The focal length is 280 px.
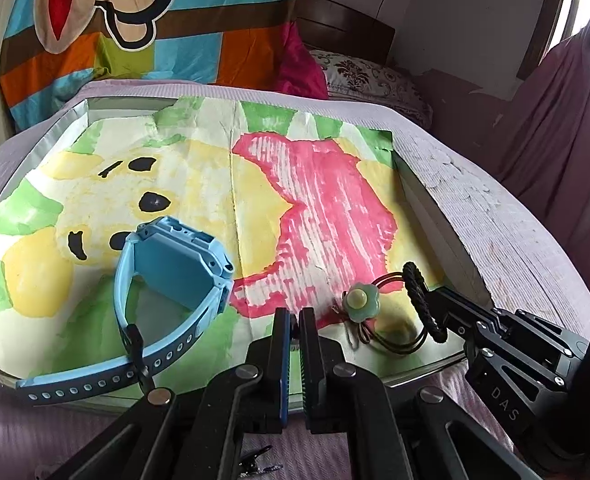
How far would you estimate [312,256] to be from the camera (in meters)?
0.193

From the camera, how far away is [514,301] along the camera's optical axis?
0.212 meters

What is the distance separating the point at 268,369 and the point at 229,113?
23.5 centimetres

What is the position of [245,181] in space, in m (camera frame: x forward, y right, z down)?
(0.225, -0.041, -0.048)

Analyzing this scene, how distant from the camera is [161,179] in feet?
0.639

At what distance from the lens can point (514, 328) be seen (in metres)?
0.136

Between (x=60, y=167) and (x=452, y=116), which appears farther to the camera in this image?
(x=452, y=116)

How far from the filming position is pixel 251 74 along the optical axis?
0.999 m

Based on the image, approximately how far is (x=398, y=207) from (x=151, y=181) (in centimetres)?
22.9

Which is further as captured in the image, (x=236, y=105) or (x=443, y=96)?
(x=443, y=96)

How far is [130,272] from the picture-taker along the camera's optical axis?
11.7cm

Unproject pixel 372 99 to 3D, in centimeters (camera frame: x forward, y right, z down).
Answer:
(100.1, 31.0, -56.4)

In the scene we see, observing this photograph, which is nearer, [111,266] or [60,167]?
[111,266]

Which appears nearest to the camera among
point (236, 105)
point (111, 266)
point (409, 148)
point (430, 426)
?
point (430, 426)

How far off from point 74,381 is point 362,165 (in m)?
0.290

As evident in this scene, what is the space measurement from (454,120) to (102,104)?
51.14 inches

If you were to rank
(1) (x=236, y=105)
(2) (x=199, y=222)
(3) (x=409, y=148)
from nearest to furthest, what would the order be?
(2) (x=199, y=222)
(1) (x=236, y=105)
(3) (x=409, y=148)

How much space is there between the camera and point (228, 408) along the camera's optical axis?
0.197 feet

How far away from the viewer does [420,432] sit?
56 millimetres

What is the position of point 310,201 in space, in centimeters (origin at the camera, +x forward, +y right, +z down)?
(23.6, 1.3, -3.2)

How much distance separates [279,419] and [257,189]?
0.184 m

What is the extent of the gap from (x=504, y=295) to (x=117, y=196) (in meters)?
0.346

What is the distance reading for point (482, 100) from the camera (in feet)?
2.882
